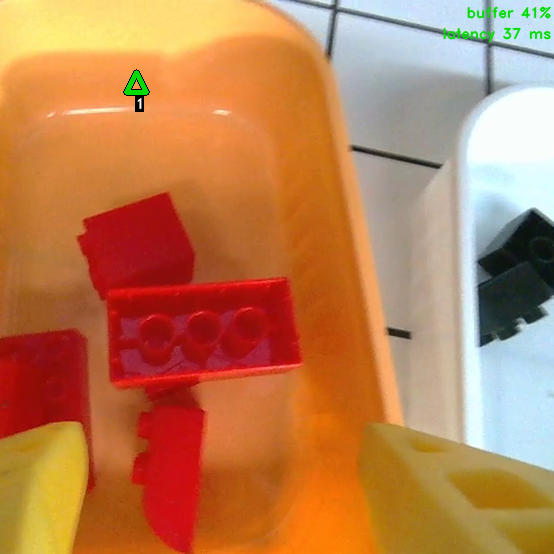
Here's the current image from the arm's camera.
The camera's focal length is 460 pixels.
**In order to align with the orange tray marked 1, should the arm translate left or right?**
Left.

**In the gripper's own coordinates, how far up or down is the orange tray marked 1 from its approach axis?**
5.9 centimeters up.

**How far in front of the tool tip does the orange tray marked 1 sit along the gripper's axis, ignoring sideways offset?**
17.9 centimeters.

